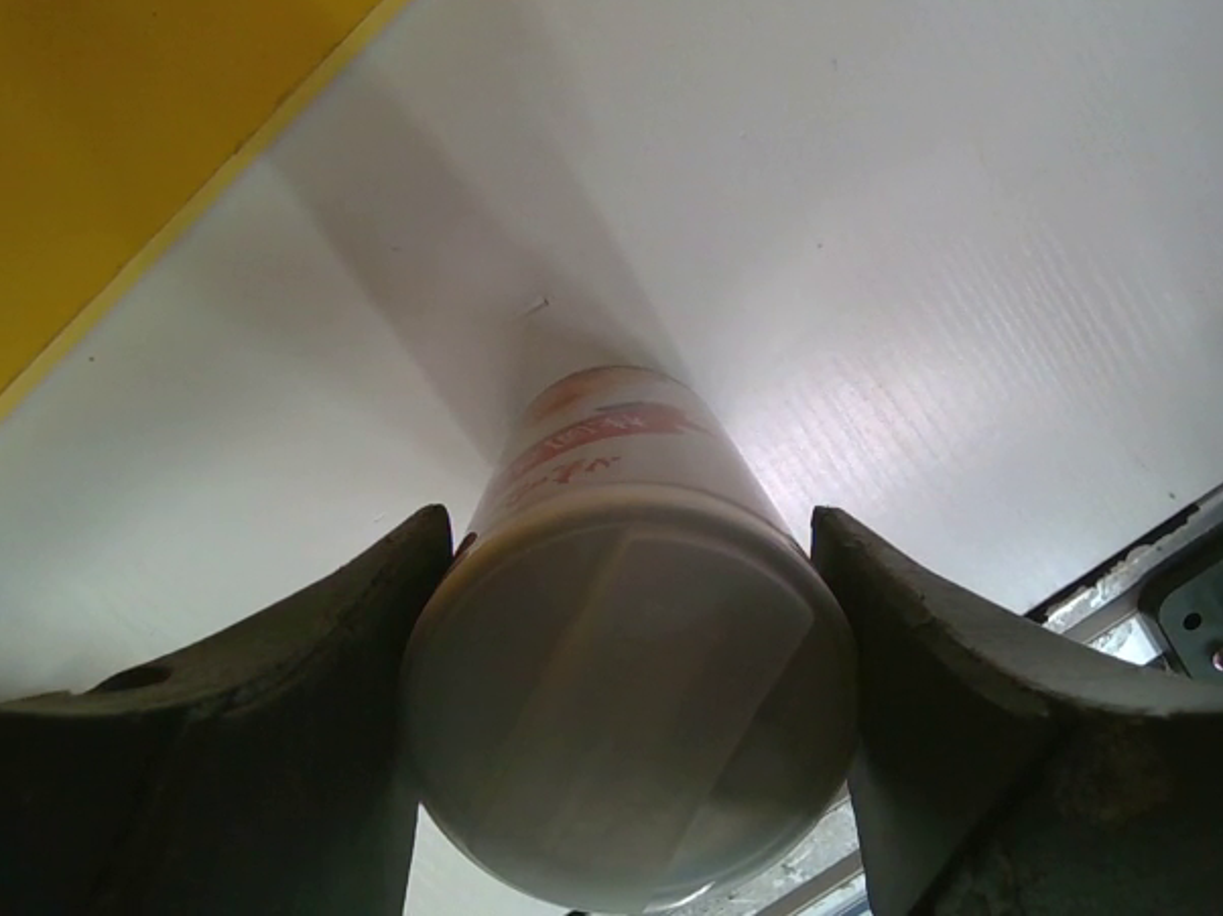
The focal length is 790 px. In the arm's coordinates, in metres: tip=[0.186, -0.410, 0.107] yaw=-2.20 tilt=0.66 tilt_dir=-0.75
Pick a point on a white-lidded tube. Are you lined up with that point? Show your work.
White-lidded tube: pixel (630, 663)
Where the gripper would land, going straight down: (636, 528)
Gap right in the picture: about -0.004 m
Gap up in the picture: about 0.001 m
Picture right, in the arm's axes = (cos(yaw), sin(yaw)) = (cos(-2.20), sin(-2.20)) = (-0.589, -0.808)
Picture up, in the arm's axes = (-sin(yaw), cos(yaw)) = (0.808, -0.589)
Move = gap right * picture right + gap up * picture up = -0.004 * (-0.589, -0.808) + 0.001 * (0.808, -0.589) = (0.003, 0.003) m
New position = tip + move = (0.186, -0.410) + (0.003, 0.003) = (0.189, -0.407) m
Length of the move = sqrt(0.003^2 + 0.003^2) = 0.004 m
Lined up (within 0.02 m)? 0.004 < 0.02, so yes
